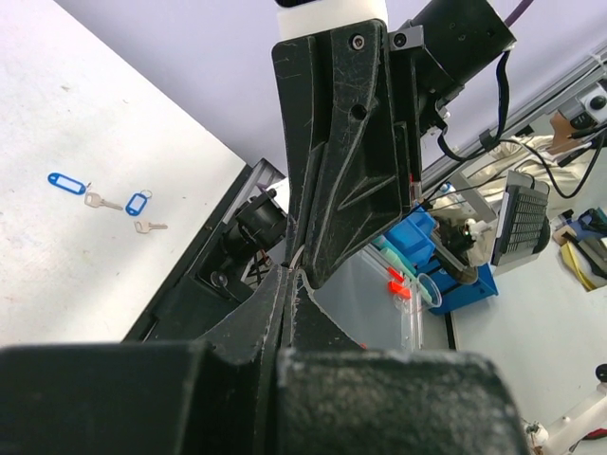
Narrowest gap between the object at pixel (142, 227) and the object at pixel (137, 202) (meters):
0.009
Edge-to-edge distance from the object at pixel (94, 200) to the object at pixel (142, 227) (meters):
0.027
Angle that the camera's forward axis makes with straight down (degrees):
56
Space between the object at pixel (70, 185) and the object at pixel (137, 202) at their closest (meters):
0.059
